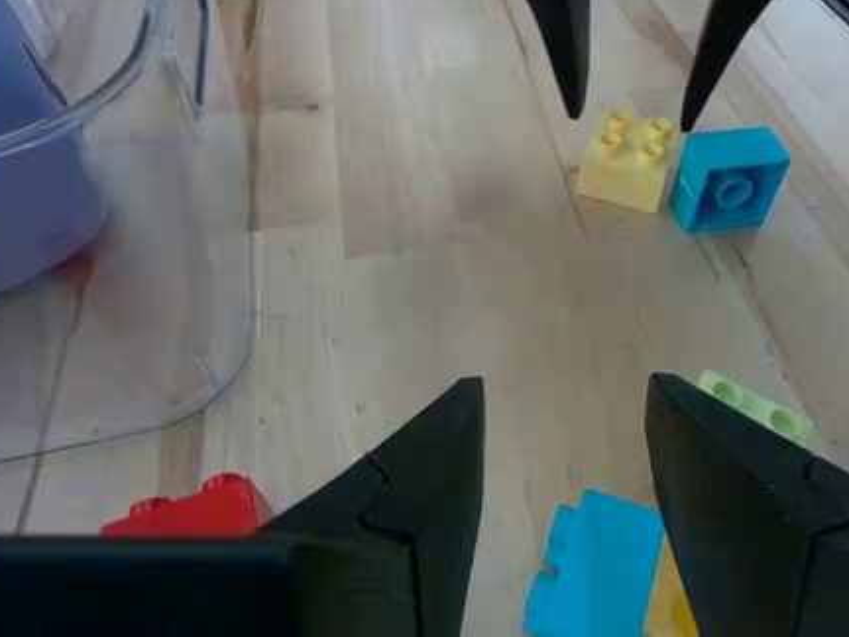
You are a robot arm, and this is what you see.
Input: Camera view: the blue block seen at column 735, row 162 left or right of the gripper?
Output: Right for the blue block seen at column 735, row 162.
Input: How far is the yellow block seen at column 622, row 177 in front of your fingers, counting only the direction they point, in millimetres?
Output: Around 141 millimetres forward.
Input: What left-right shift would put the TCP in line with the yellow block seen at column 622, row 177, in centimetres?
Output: Roughly 3.0 centimetres right for the yellow block seen at column 622, row 177.
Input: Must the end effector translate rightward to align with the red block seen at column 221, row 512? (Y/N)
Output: N.
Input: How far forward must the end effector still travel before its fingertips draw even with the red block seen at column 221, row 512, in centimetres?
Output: 1.7 centimetres more.
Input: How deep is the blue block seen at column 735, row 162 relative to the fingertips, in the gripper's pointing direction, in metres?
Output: About 0.124 metres, forward only.
